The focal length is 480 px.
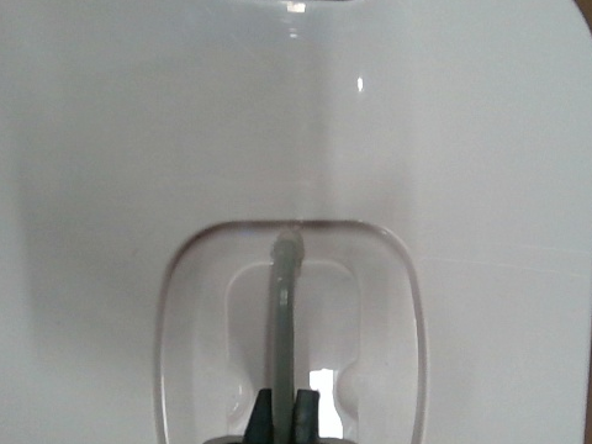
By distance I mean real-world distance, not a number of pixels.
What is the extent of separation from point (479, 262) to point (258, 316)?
87mm

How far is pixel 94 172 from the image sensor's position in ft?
0.583

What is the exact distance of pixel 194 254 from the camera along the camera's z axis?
7.14 inches

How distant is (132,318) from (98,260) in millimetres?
25

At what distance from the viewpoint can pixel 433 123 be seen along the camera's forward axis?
0.179 metres

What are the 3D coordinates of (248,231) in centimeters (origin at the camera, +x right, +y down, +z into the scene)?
(-1.8, 0.4, 18.0)

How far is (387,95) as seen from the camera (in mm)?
178

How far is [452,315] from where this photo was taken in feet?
0.598

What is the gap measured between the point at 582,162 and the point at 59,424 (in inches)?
8.67

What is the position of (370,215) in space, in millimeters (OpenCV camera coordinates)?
(29, -2, 182)

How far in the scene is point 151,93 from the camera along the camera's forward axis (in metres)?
0.175

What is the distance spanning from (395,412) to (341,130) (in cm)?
11.2

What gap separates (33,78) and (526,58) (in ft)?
0.571

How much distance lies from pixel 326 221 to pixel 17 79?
0.388ft

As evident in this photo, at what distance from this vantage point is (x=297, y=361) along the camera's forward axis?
178 mm

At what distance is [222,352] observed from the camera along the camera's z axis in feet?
0.592

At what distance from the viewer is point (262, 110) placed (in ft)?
0.581

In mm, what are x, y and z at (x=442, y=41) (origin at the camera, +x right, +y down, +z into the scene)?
(53, -65, 174)
